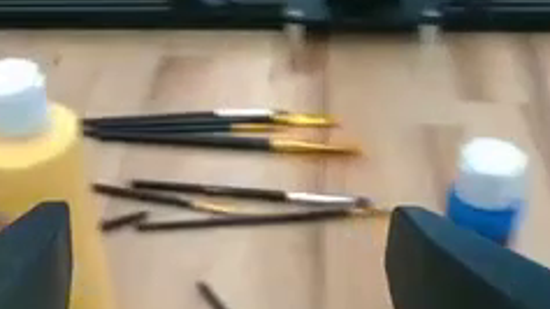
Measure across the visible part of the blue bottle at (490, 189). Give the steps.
True size ≈ 3.0 cm
Endpoints: (455, 179), (522, 198)
Apparent size = √((522 - 455)² + (198 - 179)²) = 70 px
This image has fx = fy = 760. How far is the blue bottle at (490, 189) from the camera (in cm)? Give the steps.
Distance from the camera = focal length × true size / apparent size = 760 × 3.0 / 70 = 32.6 cm
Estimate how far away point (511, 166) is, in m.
0.330
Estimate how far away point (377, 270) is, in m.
0.419
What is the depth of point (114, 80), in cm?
60.1
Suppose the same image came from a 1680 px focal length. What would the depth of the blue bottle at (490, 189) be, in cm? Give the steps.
Distance from the camera = focal length × true size / apparent size = 1680 × 3.0 / 70 = 72.0 cm
